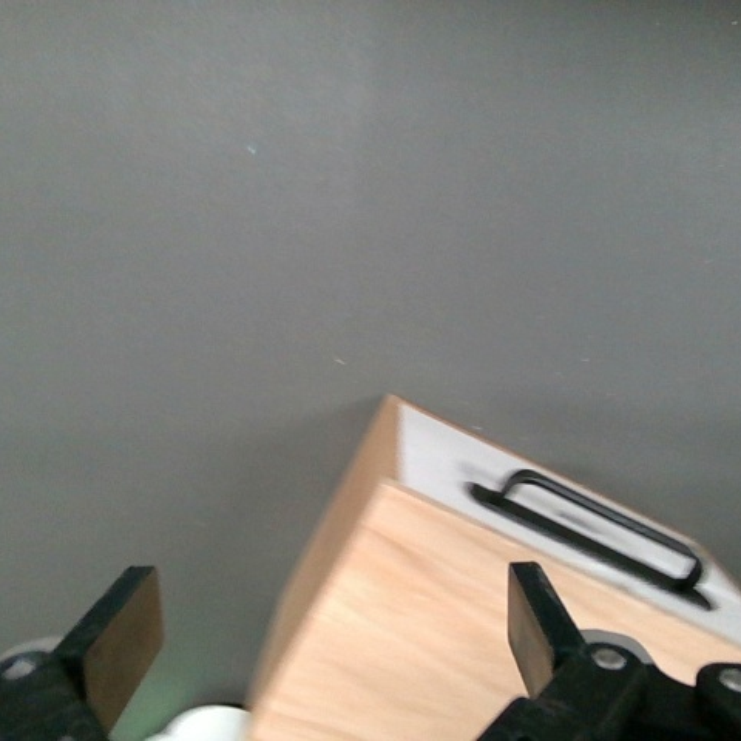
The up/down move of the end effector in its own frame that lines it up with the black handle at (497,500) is 4.8 centimeters down.
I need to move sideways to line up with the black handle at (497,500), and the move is 9.7 centimeters to the right.
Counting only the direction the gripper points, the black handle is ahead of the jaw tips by 25.5 centimeters.
